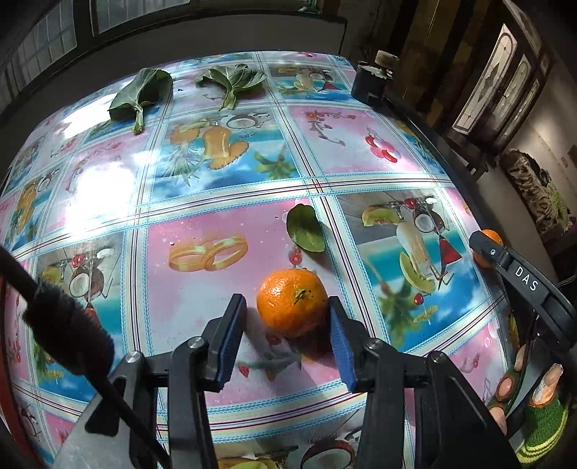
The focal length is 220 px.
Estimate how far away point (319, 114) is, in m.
0.237
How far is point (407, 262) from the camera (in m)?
0.152
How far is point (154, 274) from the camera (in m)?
0.128
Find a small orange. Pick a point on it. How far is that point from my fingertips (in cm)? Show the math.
Where the fingertips would meet: pixel (285, 302), depth ~ 13.1 cm
Small orange: pixel (291, 298), depth ~ 10.4 cm
Forward = object depth - fingertip depth = 10.4 - 13.1 = -2.7 cm
Right of the fingertips ~ 0.3 cm
Down from the fingertips ~ -0.9 cm
Distance = sqrt(forward**2 + right**2 + down**2) = sqrt((-2.7)**2 + 0.3**2 + (-0.9)**2) = 2.9 cm
